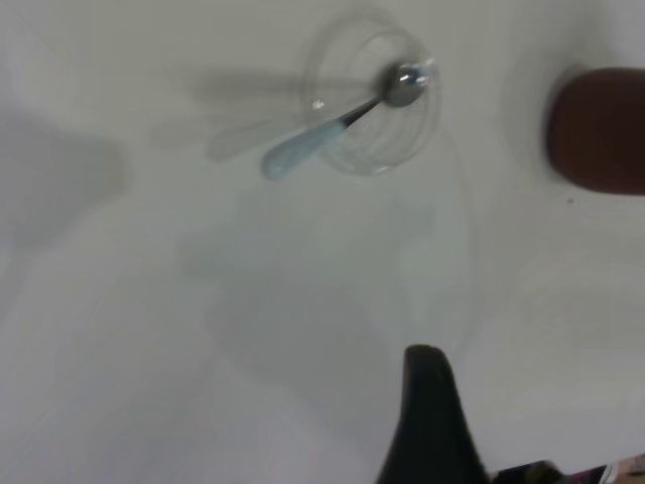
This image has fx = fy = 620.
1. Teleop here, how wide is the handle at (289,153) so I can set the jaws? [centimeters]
1.4
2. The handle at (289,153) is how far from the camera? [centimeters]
33.7
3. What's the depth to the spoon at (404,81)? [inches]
14.6
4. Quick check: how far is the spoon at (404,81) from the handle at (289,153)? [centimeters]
8.9
